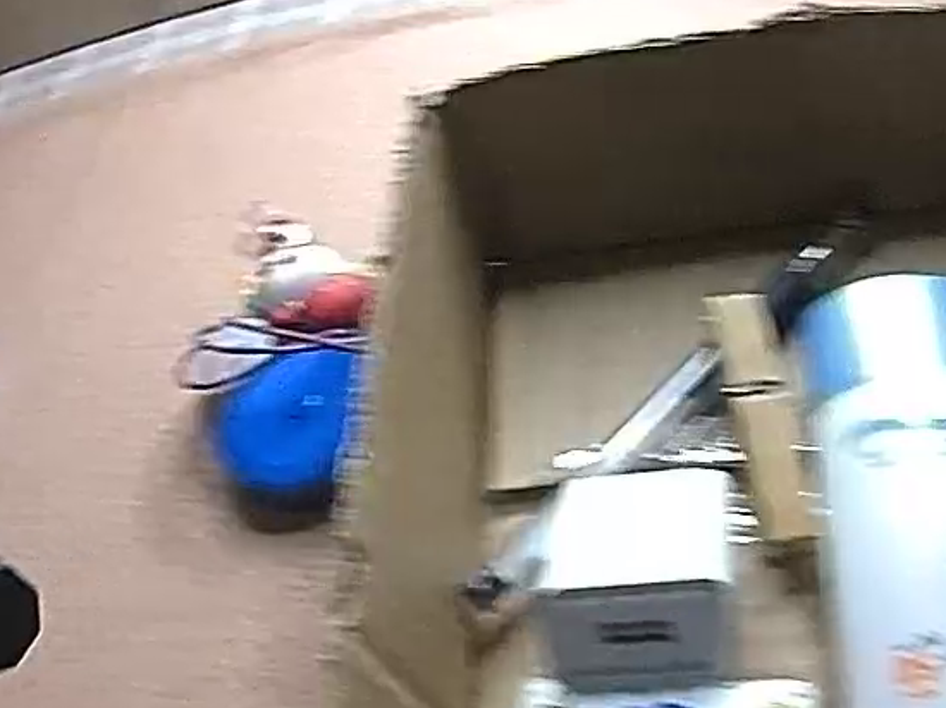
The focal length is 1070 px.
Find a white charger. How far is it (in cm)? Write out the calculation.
Pixel: (637, 547)
Opposite edges: (540, 579), (731, 579)
Size in pixels = 731 - 540 = 191 px
Actual size ~ 3.4 cm
Depth = focal length * actual size / size in pixels = 1070 * 3.4 / 191 = 19.0 cm
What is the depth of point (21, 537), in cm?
29.4
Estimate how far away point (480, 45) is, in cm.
37.4
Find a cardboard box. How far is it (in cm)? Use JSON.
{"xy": [570, 213], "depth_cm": 28.4}
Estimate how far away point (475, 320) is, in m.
0.271
